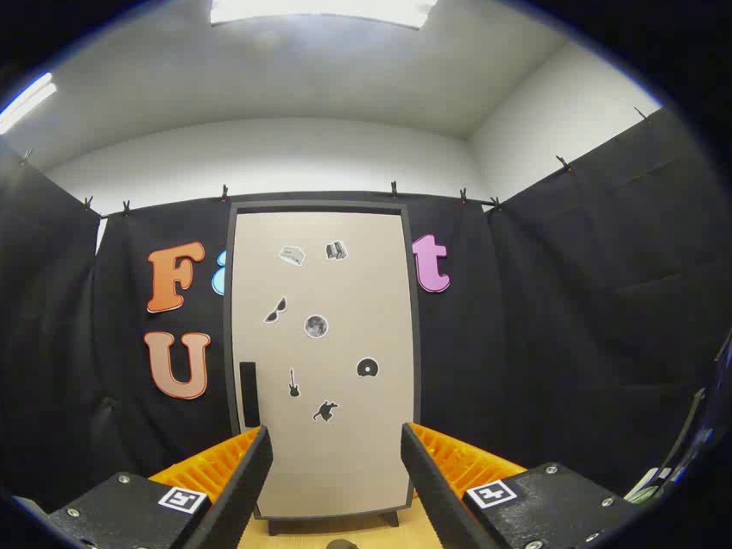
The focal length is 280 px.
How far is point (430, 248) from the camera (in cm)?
107.7
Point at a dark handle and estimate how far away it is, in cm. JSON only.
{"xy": [249, 393], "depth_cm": 46.8}
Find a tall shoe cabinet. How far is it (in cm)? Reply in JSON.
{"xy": [324, 361], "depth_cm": 51.2}
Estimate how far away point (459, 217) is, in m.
1.129
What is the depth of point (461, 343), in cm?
103.2
